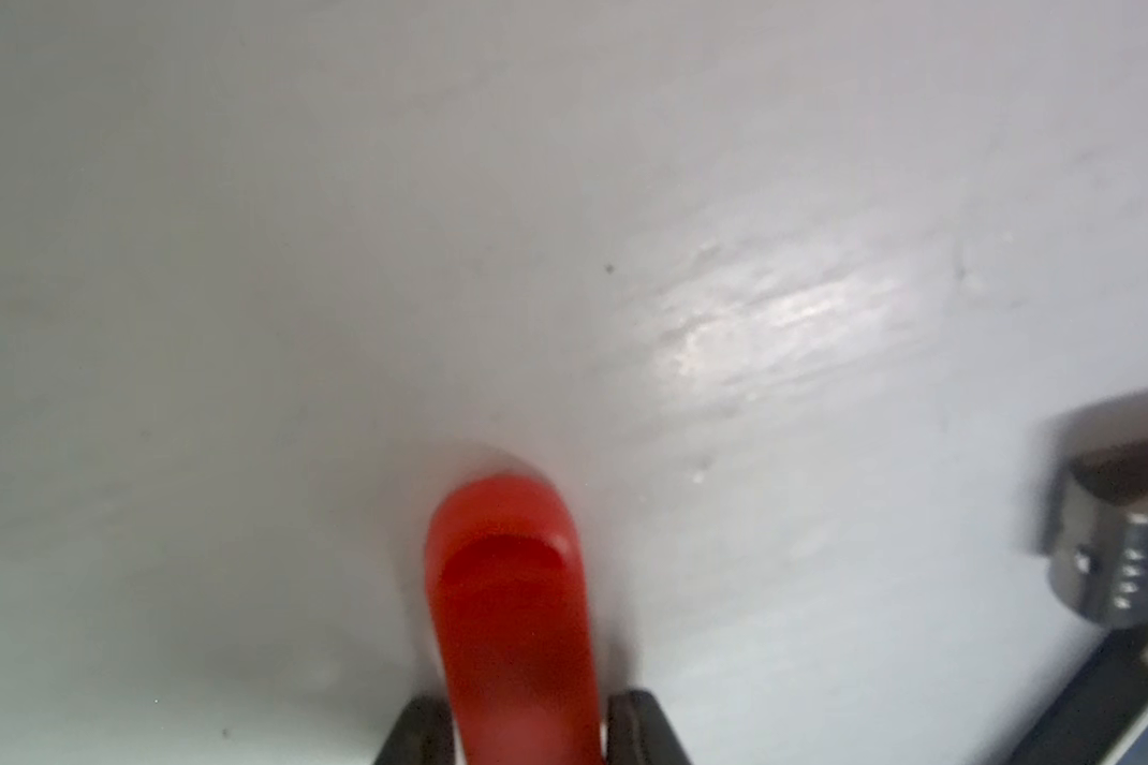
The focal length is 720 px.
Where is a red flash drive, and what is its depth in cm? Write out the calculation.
Pixel: (512, 629)
Edges: (448, 692), (595, 666)
Apparent size = √((595 - 448)² + (692 - 666)²) = 149 px
Physical size ≈ 1.6 cm
Distance = focal length × physical size / apparent size = 720 × 1.6 / 149 = 7.7 cm
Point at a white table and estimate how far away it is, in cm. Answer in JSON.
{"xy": [187, 129], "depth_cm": 5.7}
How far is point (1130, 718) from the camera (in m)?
0.096
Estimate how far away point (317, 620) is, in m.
0.082
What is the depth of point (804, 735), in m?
0.102
